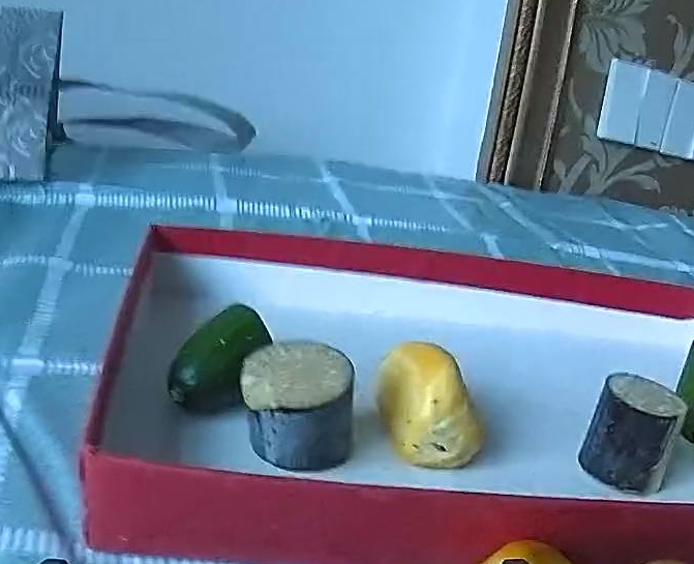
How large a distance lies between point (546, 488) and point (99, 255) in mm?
255

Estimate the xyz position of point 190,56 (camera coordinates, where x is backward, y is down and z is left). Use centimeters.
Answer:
(-73.6, -22.6, 15.0)

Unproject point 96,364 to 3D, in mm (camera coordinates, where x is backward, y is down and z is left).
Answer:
(-291, 31, 98)

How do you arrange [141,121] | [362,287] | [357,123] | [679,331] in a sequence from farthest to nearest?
[357,123]
[141,121]
[679,331]
[362,287]

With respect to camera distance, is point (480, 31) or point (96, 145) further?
point (480, 31)

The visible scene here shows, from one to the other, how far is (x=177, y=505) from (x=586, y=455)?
16.0 centimetres

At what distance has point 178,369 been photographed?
25.7 centimetres

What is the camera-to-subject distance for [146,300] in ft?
1.08

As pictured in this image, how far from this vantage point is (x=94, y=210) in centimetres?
45.6

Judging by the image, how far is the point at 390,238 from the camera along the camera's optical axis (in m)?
0.50

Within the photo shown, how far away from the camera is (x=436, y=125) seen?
81.2 centimetres

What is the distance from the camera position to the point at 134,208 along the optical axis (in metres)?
0.47

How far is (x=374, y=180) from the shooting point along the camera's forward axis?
2.091ft

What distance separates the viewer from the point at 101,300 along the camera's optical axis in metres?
0.34

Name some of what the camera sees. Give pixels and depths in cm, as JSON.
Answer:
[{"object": "dark cylinder chunk", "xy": [301, 417], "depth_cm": 23.1}, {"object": "red box", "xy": [503, 526], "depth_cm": 20.3}]

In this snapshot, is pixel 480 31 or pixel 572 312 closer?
pixel 572 312

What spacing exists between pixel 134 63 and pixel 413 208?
337 millimetres

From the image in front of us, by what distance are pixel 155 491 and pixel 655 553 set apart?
15.2 cm
